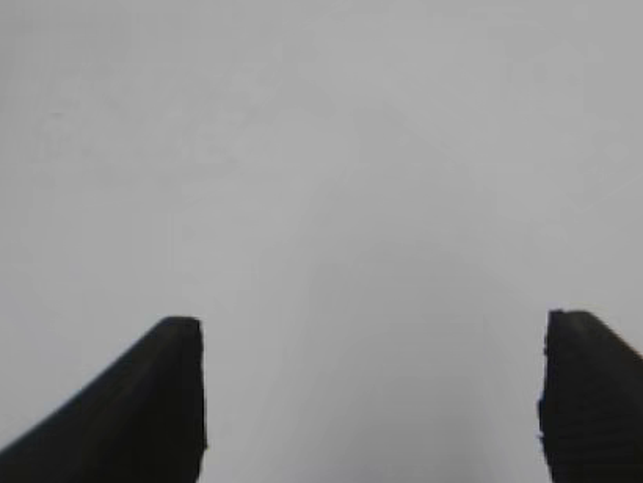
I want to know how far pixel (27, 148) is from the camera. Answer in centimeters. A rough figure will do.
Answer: ~45 cm
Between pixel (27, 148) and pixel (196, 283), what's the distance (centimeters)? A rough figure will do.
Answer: ~13 cm
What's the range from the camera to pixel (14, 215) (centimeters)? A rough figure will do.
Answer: ~42 cm
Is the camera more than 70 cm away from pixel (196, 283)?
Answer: no
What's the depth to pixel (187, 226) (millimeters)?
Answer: ~419 mm
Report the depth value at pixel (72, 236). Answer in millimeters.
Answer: ~413 mm
